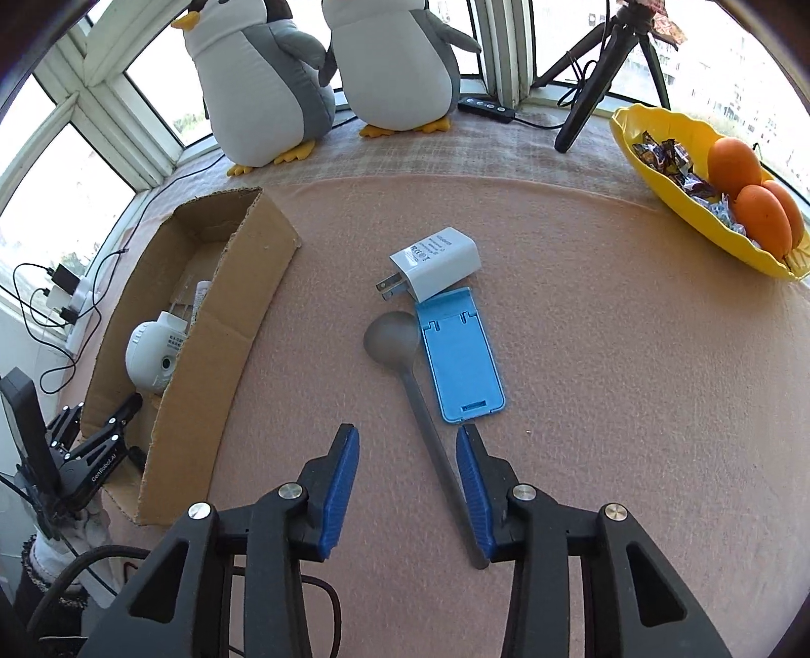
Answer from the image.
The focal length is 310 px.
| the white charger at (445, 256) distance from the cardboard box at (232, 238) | 13.8 centimetres |
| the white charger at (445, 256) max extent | 6.7 centimetres |
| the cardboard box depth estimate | 17.3 centimetres |
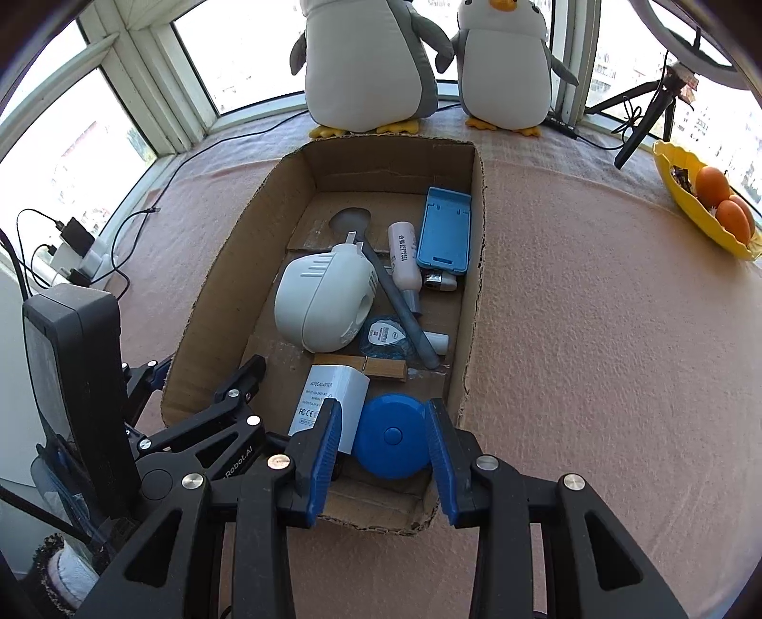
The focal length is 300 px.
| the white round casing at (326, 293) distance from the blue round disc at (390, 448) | 9.3 centimetres |
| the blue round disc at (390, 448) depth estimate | 15.5 centimetres |
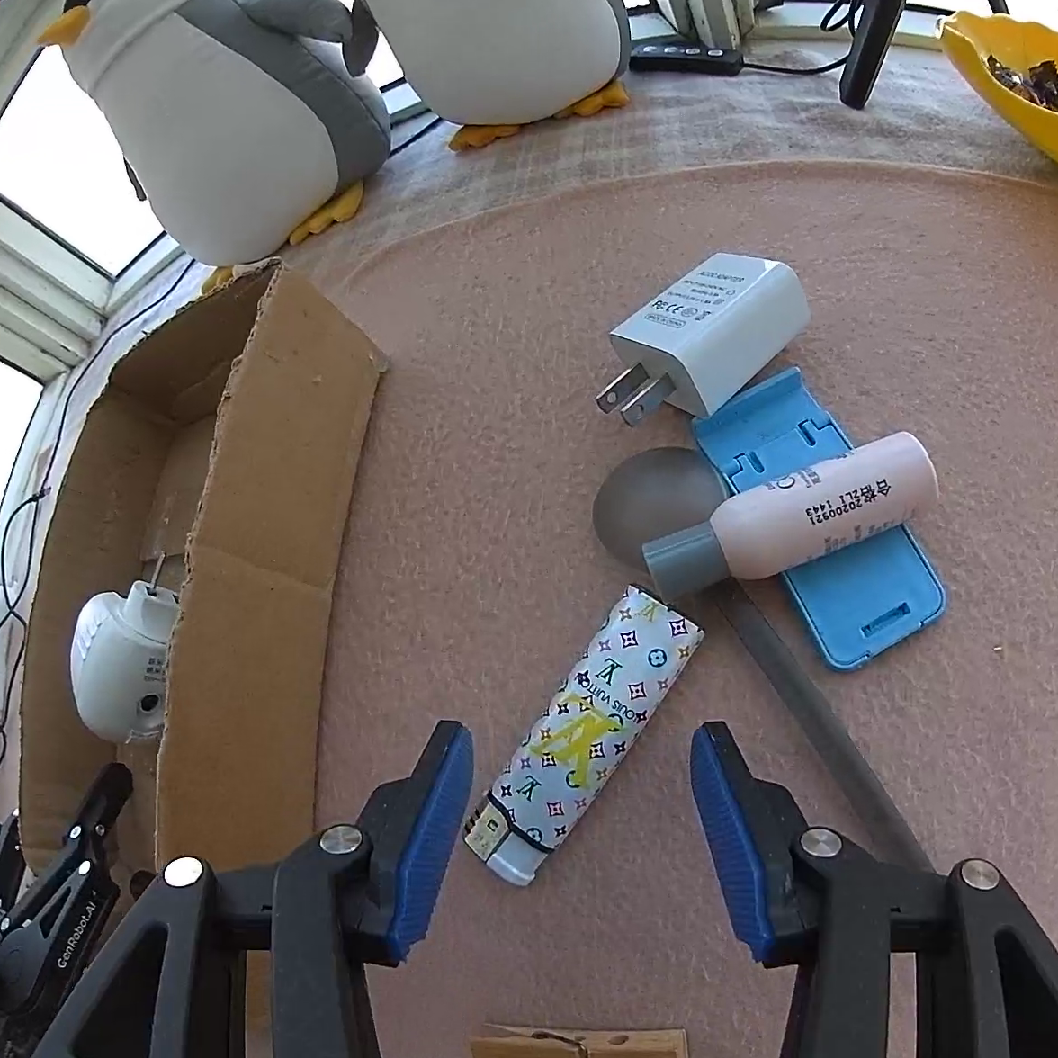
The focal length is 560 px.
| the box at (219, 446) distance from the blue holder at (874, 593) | 17.1 centimetres |
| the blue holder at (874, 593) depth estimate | 12.2 centimetres |
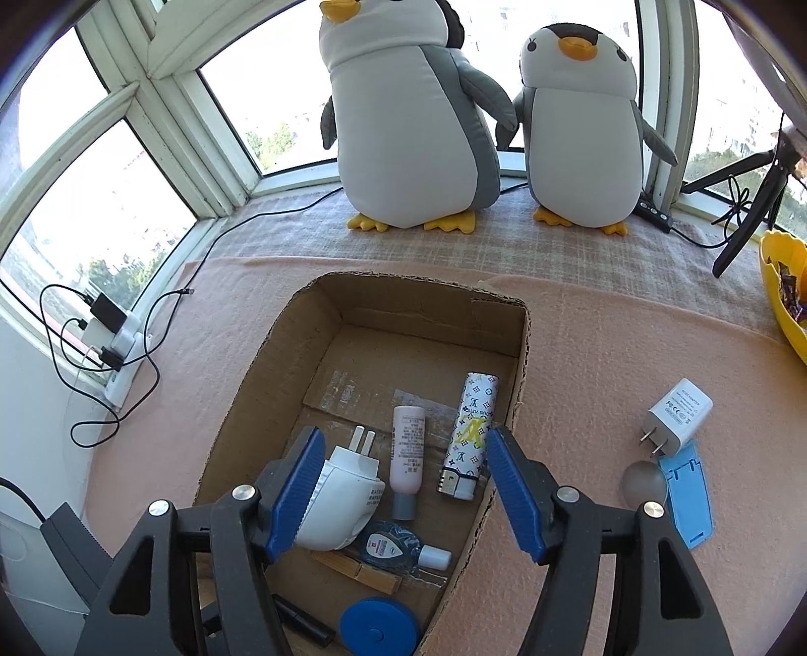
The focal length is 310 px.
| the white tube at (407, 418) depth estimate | 18.9 centimetres |
